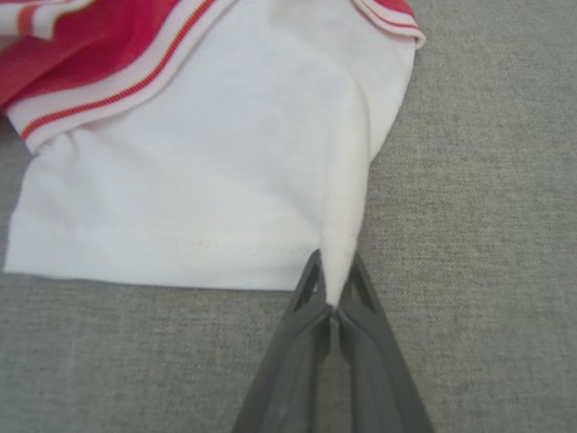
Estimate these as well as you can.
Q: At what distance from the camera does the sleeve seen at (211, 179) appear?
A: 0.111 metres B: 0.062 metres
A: A: 0.111 metres
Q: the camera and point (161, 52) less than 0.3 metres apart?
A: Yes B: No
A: A: Yes
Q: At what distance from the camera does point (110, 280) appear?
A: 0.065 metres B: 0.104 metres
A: B: 0.104 metres
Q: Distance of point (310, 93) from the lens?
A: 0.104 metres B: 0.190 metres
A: A: 0.104 metres
